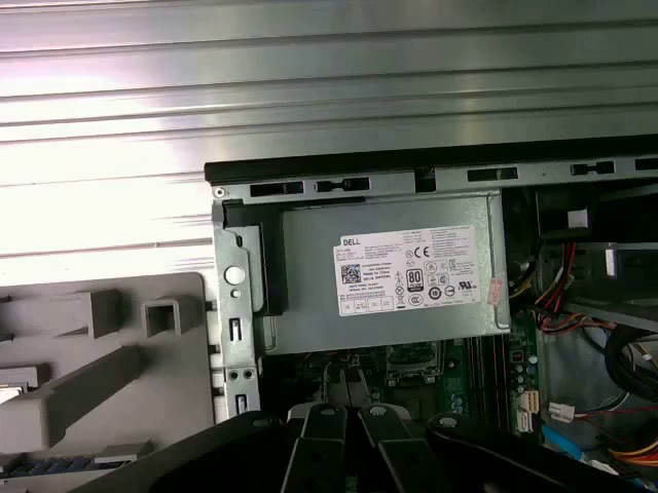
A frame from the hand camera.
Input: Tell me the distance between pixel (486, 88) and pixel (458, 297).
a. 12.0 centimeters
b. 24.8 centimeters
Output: b. 24.8 centimeters
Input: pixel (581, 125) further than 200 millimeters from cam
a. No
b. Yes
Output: b. Yes
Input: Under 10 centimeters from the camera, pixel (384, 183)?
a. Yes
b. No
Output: b. No
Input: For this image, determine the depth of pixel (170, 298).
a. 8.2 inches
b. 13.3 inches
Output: b. 13.3 inches
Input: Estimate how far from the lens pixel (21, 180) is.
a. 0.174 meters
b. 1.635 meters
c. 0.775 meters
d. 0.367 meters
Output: d. 0.367 meters
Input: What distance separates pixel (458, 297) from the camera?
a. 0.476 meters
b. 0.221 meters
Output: b. 0.221 meters
